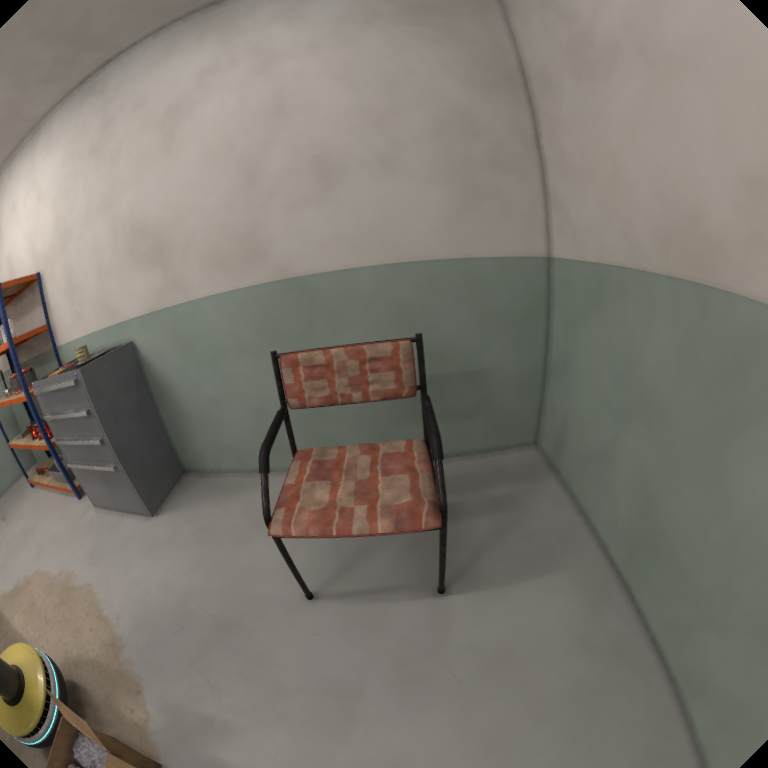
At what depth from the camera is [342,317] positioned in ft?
4.765

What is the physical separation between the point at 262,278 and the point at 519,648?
184.9 cm

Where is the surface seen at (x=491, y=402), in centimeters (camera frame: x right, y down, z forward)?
(58.4, 10.0, 164.4)

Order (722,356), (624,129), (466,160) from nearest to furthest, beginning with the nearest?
(722,356)
(624,129)
(466,160)

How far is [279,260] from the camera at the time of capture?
1.338 metres

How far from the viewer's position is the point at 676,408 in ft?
2.141

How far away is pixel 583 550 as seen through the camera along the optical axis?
102.6 cm

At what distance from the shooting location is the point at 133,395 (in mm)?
1445

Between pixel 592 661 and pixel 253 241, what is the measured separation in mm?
2179

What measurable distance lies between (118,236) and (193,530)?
5.616ft

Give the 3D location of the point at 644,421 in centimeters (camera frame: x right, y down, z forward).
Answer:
(88.4, 12.7, 81.0)

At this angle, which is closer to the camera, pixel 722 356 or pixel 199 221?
pixel 722 356

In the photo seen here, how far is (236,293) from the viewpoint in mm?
1388

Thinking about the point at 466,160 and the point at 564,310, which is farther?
the point at 564,310

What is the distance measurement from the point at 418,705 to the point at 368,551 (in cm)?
70.8

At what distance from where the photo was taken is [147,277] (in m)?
1.323

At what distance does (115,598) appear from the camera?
0.872 meters

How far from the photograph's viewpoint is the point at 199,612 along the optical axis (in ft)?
3.004

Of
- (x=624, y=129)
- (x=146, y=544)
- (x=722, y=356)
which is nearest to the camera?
(x=722, y=356)

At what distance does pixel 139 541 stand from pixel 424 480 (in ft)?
5.395

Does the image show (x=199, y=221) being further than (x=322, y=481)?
Yes

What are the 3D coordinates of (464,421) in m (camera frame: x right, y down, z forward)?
(0.443, 0.206, 1.689)

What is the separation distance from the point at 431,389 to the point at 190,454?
5.235 feet
